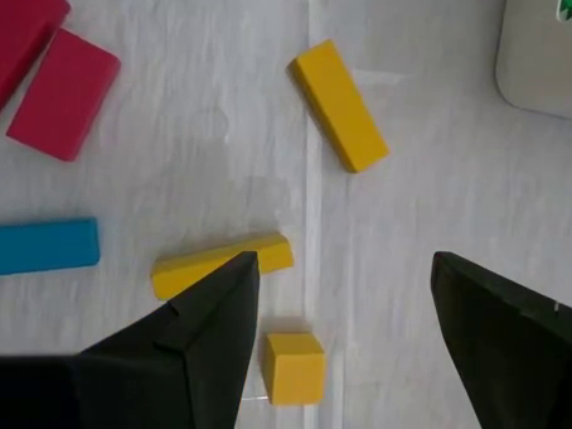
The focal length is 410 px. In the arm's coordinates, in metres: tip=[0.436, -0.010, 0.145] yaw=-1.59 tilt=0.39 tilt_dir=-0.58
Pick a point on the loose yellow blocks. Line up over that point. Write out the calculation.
Loose yellow blocks: pixel (338, 105)
Spot straight below the gripper: (266, 225)
Error right in the picture ≈ 0.039 m
Error up in the picture ≈ 0.071 m
Picture right, in the arm's axes = (cos(yaw), sin(yaw)) = (cos(-1.59), sin(-1.59)) = (-0.019, -1.000)
Picture up, in the arm's axes = (-sin(yaw), cos(yaw)) = (1.000, -0.019)
Move = error right × picture right + error up × picture up = 0.039 × (-0.019, -1.000) + 0.071 × (1.000, -0.019) = (0.070, -0.040) m
New position = tip + move = (0.436, -0.010) + (0.070, -0.040) = (0.506, -0.050) m
Distance to move = √(0.070² + (-0.040)²) = 0.081 m
Already lined up (within 0.02 m)? 0.081 ≥ 0.02, so no
